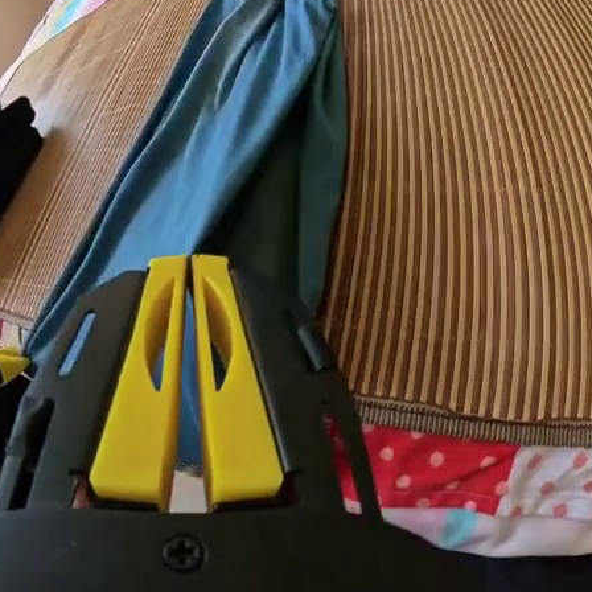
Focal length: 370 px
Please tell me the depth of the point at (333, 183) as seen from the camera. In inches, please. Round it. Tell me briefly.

Seen from the camera, the point at (333, 183) lies at a depth of 11 in.

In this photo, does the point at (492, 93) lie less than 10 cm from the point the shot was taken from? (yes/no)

no

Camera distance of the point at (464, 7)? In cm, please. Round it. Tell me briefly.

Seen from the camera, the point at (464, 7) lies at a depth of 29 cm.

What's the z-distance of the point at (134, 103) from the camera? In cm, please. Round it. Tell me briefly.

Along the camera's viewing axis, the point at (134, 103) is 44 cm out.

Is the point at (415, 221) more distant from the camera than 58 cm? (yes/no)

no

